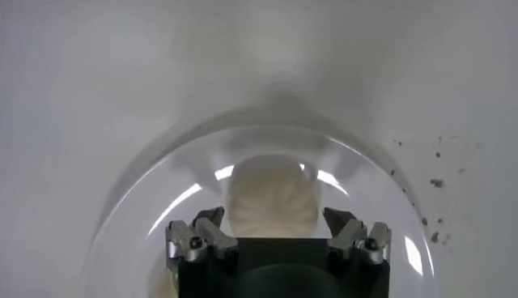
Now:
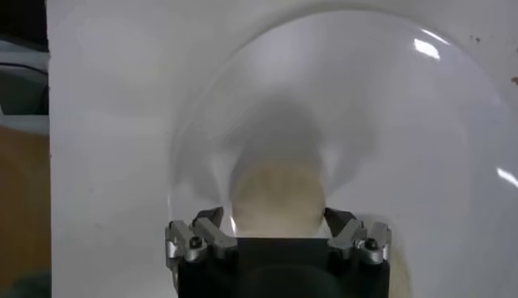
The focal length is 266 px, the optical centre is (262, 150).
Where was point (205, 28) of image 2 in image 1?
[135, 123]
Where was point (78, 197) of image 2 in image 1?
out of view
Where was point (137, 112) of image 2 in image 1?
[62, 203]
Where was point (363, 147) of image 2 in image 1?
hidden
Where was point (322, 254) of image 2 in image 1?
on the gripper
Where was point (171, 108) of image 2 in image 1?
[96, 199]
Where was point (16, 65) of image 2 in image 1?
out of view
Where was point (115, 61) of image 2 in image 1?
[43, 151]
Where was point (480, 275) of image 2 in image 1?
out of view
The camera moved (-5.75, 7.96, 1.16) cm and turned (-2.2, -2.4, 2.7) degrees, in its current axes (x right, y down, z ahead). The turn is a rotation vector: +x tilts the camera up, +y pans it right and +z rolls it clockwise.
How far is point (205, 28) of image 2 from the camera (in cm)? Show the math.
In image 1: (135, 123)
Lens distortion: small
With the camera's turn undone = (135, 123) rotated by (2.2, 2.4, -2.7) degrees = (147, 119)
Disparity in y = 119 - 28 = 91 px
Pixels from centre = 119 - 150 = -31 px
Depth = (focal length * move down - pixels from centre * move ahead) / disparity = (266 * 7.96 - (-31) * 1.16) / 91 = (2117.36 - (-35.96)) / 91 = 2153.32 / 91 = 23.7 cm
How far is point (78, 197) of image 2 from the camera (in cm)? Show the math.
In image 1: out of view, so can't triangulate
Depth by eye ~ 23.4 cm
